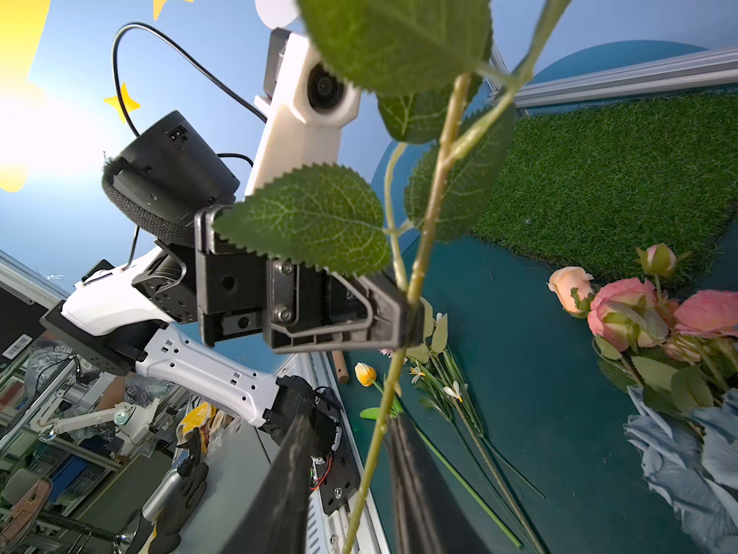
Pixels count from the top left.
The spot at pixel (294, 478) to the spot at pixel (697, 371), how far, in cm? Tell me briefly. Straight-line distance, the spot at pixel (294, 478) to the spot at pixel (697, 371): 32.3 cm.
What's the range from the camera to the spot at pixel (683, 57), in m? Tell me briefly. Along the camera's viewing axis, the spot at pixel (683, 57) is 0.464 m out.
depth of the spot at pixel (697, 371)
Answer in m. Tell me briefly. The spot at pixel (697, 371) appears at a camera distance of 0.260 m.
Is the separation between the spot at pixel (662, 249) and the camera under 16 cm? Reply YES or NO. NO.
